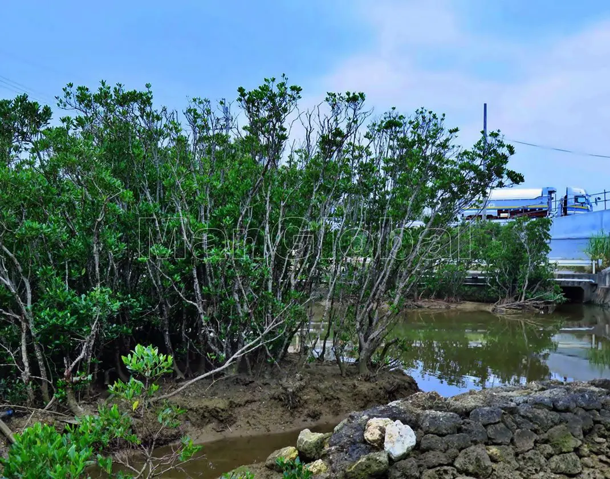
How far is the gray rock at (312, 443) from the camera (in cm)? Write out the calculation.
Opposite edges: (314, 432), (306, 461)
Actual span ≈ 26.8 cm
Apparent span = √((314 - 306)² + (461 - 432)²) = 30 px
Focal length ≈ 510 px
Depth = focal length · actual span / apparent span = 510 · 26.8 / 30 = 455.6 cm
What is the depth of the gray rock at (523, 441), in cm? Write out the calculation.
Opposite edges: (522, 429), (522, 452)
Actual span ≈ 19.5 cm
Apparent span = 452 - 429 = 23 px
Depth = focal length · actual span / apparent span = 510 · 19.5 / 23 = 432.4 cm
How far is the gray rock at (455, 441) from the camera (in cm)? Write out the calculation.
Opposite edges: (444, 441), (470, 441)
Actual span ≈ 21.1 cm
Apparent span = 470 - 444 = 26 px
Depth = focal length · actual span / apparent span = 510 · 21.1 / 26 = 413.9 cm
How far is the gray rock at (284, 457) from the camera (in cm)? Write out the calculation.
Opposite edges: (268, 468), (294, 446)
Actual span ≈ 30.2 cm
Apparent span = √((294 - 268)² + (468 - 446)²) = 34 px
Depth = focal length · actual span / apparent span = 510 · 30.2 / 34 = 453.0 cm
